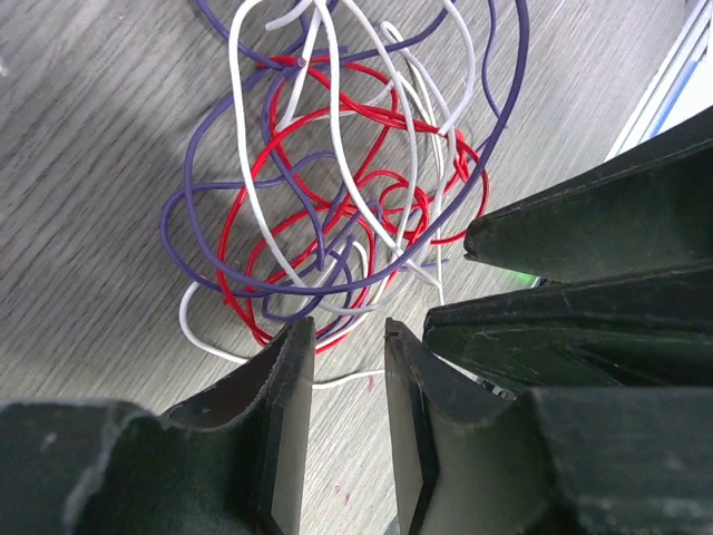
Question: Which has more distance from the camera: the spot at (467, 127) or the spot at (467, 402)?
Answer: In terms of distance to the camera, between the spot at (467, 402) and the spot at (467, 127) the larger belongs to the spot at (467, 127).

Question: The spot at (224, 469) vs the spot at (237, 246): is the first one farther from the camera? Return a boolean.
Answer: false

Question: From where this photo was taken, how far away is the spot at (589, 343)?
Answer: The image puts the spot at (589, 343) at a depth of 8.7 cm.

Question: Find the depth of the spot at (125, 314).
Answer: The estimated depth of the spot at (125, 314) from the camera is 11.8 cm.

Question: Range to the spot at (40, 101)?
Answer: In this image, the depth of the spot at (40, 101) is roughly 9.1 cm.

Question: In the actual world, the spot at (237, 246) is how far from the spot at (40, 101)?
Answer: The segment joining the spot at (237, 246) and the spot at (40, 101) has a length of 6.1 cm.

